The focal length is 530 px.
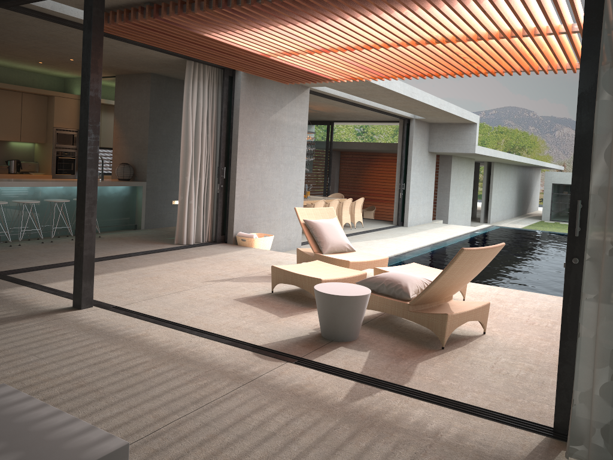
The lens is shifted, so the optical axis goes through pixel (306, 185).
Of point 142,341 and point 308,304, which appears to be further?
point 308,304

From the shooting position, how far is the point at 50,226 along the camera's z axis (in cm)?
858

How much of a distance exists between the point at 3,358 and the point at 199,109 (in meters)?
5.61

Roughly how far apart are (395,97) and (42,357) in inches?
365

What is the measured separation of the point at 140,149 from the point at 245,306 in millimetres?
5864

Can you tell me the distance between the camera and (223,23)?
17.5ft

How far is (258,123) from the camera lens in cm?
931

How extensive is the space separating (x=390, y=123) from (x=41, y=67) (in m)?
11.3

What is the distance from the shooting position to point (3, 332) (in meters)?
3.99

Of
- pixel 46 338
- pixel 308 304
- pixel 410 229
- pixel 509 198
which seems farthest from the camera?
pixel 509 198

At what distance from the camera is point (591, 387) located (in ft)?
8.31

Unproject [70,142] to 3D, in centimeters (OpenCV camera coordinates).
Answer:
(-484, -89, 1087)

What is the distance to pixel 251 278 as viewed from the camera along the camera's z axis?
6395 millimetres

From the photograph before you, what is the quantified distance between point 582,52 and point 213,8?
3.26 m

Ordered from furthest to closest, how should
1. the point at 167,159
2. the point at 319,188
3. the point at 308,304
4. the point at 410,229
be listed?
the point at 319,188 > the point at 410,229 > the point at 167,159 > the point at 308,304

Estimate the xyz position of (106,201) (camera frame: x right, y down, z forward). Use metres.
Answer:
(-3.57, 0.29, 9.47)

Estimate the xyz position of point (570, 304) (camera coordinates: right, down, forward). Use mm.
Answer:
(1416, 637, 2834)

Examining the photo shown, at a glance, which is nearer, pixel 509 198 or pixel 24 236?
pixel 24 236

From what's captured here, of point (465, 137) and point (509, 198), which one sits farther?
point (509, 198)

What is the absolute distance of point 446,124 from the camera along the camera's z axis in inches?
660

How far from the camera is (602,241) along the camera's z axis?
8.20 feet

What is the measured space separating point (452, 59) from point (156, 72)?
5762mm

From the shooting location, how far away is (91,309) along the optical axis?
4.67 meters
